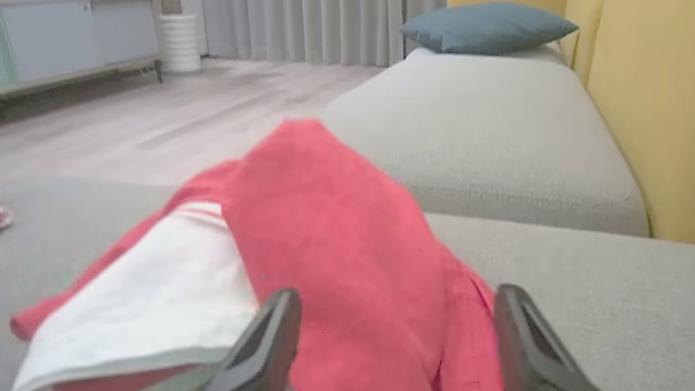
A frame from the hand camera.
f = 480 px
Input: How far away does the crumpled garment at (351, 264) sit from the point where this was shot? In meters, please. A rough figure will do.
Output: 0.2 metres
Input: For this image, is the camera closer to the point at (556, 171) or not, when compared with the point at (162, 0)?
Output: yes
